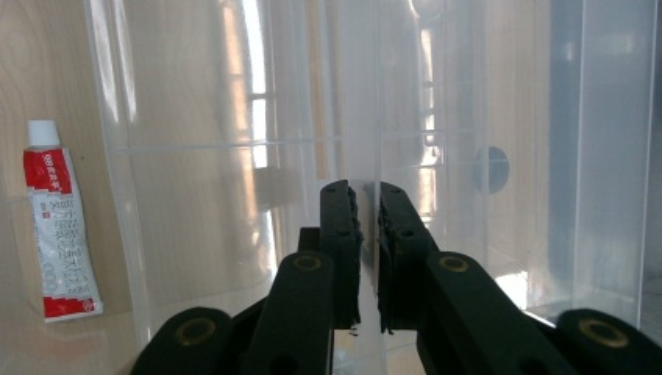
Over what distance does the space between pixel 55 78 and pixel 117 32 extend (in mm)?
52

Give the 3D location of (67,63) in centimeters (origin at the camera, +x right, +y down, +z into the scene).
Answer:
(-15.7, -7.5, 20.2)

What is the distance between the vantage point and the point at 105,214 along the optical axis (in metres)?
0.217

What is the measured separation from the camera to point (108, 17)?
0.223 m

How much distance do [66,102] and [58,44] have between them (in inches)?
1.32

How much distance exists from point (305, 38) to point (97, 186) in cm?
18.0

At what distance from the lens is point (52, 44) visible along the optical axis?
0.650ft

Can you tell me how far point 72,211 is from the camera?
205 millimetres

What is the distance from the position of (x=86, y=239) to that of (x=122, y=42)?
5.22 inches

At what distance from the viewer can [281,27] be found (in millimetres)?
257

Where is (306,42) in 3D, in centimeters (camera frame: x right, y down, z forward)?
(-1.8, -11.4, 26.5)

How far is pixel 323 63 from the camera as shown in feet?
0.882

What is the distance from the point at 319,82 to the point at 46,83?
0.578 ft

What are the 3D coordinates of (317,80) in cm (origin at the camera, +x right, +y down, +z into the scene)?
(-0.9, -8.6, 27.0)

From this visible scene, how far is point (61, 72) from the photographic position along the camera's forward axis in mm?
201

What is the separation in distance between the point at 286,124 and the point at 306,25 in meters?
0.078

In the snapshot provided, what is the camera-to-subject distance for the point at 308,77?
0.881 feet

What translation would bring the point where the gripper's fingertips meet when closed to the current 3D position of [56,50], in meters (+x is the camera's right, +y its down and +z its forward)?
(-0.171, -0.090, 0.087)

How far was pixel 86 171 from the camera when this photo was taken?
210mm
